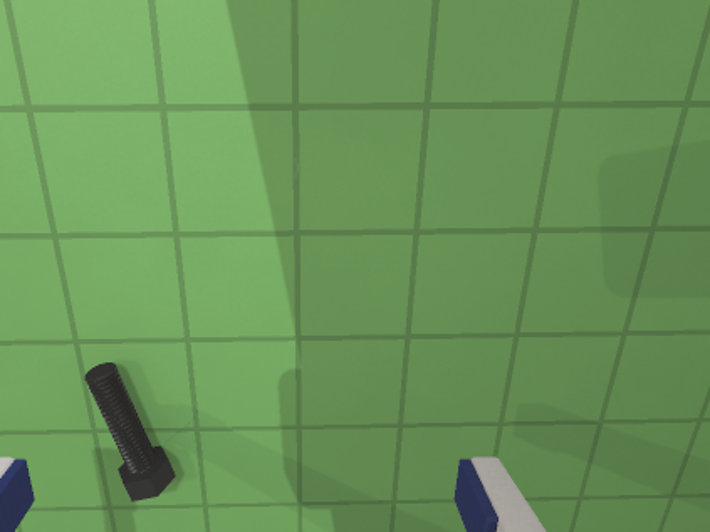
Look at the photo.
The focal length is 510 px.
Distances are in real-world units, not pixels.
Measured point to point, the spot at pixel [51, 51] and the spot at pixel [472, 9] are 0.086 metres apart.
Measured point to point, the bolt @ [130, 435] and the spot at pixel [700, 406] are 0.156 metres apart.
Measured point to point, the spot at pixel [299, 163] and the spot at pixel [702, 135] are 0.090 metres apart.
